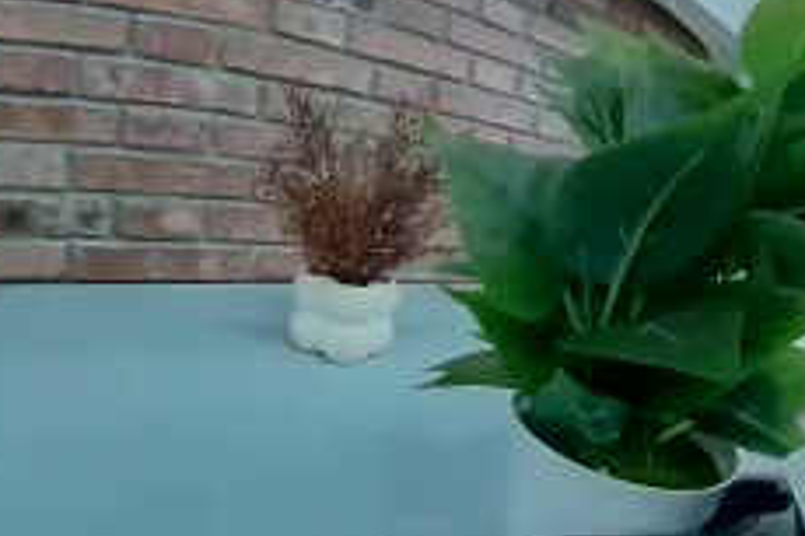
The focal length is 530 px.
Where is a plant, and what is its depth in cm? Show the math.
Location: (355, 201)
Endpoints: (337, 283), (360, 134)
Size in the image = √((360 − 337)² + (283 − 134)²) = 151 px
Physical size ≈ 13.9 cm
Distance = focal length × physical size / size in the image = 530 × 13.9 / 151 = 48.8 cm
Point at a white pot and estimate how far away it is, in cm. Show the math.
Location: (341, 320)
Endpoints: (292, 315), (393, 324)
Size in the image = √((393 − 292)² + (324 − 315)²) = 101 px
Physical size ≈ 9.8 cm
Distance = focal length × physical size / size in the image = 530 × 9.8 / 101 = 51.4 cm
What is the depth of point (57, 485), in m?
0.263
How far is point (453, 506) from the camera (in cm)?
30.7
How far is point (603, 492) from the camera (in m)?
0.189
